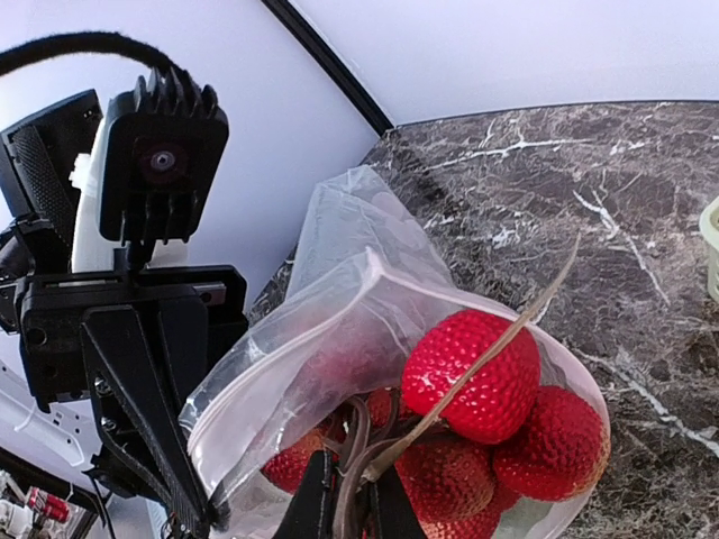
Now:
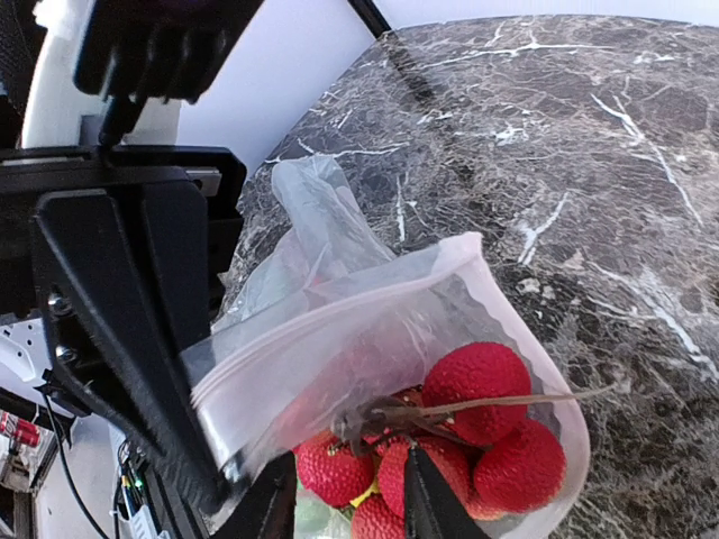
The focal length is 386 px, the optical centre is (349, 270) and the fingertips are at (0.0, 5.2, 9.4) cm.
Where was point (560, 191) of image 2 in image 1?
[548, 288]
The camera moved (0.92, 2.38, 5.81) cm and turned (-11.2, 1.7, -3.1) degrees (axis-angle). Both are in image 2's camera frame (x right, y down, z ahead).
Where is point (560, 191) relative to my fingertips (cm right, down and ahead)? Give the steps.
In image 1: (548, 288)
Lens distortion: too large to triangulate
Depth by eye: about 26.0 cm
Right of the camera: about 16.1 cm
Down from the camera: about -6.0 cm
From the fingertips = (right, down, depth) - fingertips = (16.1, -6.0, 26.0) - (0.0, 5.2, 9.4) = (16.1, -11.2, 16.6) cm
Is that point where the fingertips would close? no
